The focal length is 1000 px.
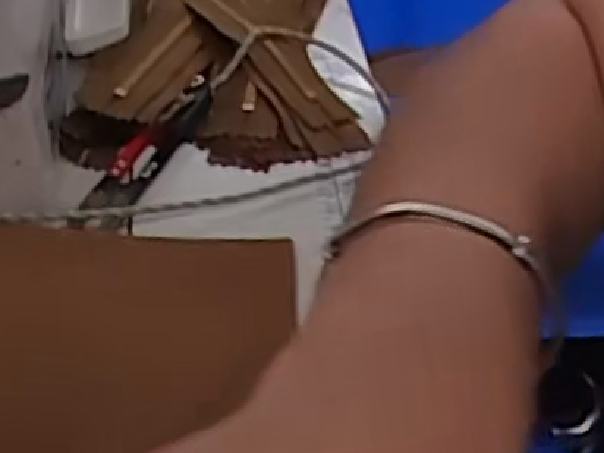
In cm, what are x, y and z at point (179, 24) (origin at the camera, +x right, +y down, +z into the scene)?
(-5.9, -9.8, 47.9)

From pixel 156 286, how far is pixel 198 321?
2.0 centimetres

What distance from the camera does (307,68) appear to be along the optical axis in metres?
0.464

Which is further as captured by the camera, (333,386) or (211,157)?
(211,157)

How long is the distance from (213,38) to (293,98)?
6.1 centimetres

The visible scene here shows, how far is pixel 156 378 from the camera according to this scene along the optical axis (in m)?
0.361

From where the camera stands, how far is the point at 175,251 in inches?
14.42

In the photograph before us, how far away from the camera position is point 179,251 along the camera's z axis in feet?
1.202

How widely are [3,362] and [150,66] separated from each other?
155mm

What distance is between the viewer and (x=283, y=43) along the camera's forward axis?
46.8cm

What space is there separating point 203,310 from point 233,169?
0.248ft

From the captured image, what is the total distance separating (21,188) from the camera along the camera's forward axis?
35.7cm

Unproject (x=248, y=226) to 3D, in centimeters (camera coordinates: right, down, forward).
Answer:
(-2.2, 0.0, 40.1)

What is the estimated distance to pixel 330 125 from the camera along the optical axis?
0.432 meters

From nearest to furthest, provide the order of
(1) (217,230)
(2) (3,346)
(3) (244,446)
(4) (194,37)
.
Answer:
1. (3) (244,446)
2. (2) (3,346)
3. (1) (217,230)
4. (4) (194,37)

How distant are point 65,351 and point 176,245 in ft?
0.180

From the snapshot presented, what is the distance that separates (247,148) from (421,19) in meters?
0.483

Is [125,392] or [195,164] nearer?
[125,392]

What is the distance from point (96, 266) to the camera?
359 millimetres

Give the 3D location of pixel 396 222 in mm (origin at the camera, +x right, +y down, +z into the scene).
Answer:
(24, -1, 256)

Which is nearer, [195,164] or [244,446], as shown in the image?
[244,446]

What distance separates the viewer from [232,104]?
0.438 metres

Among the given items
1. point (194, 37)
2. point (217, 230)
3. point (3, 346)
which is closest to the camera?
point (3, 346)
